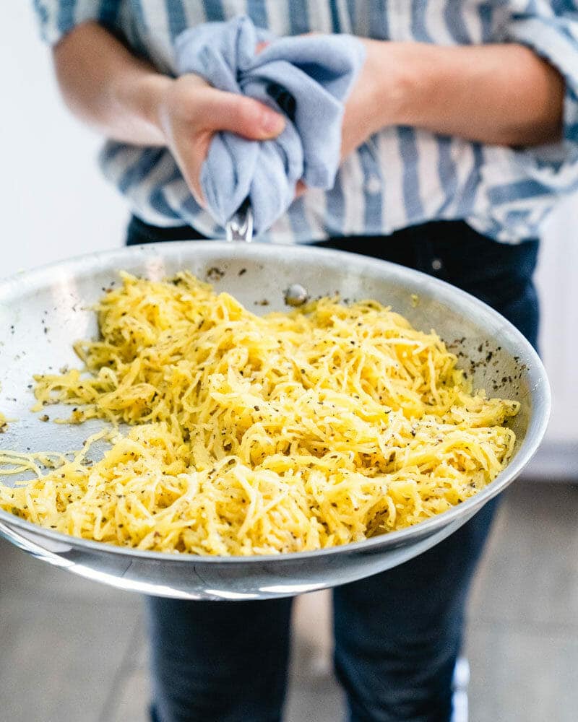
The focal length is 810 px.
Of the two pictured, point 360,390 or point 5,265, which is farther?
point 5,265

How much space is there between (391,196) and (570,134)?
0.21 m

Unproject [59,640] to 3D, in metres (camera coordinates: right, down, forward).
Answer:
(-0.39, 0.47, 1.36)

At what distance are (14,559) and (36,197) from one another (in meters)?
0.70

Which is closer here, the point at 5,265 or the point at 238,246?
the point at 238,246

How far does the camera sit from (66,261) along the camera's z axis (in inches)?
29.3

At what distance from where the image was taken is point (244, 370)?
2.12 ft

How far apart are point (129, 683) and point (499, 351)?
0.94m

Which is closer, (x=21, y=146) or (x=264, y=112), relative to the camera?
(x=264, y=112)

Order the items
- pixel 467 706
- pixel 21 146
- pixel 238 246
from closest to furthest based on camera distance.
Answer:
pixel 238 246
pixel 467 706
pixel 21 146

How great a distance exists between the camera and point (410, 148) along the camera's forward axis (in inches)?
34.7

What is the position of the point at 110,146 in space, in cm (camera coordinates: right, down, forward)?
(-21, -25, 95)

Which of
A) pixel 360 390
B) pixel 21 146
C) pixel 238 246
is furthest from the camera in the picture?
pixel 21 146

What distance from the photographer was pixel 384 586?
0.92m

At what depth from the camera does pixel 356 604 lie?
38.3 inches

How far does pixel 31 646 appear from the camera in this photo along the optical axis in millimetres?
1346

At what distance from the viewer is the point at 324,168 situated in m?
0.72

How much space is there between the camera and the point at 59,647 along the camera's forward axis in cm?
135

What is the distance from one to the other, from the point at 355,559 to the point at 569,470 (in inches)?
54.2

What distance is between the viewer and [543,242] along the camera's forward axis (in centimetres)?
151

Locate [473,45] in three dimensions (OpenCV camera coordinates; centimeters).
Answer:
(20, -34, 88)

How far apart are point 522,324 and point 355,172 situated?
0.87 feet

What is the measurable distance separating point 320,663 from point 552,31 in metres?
1.03
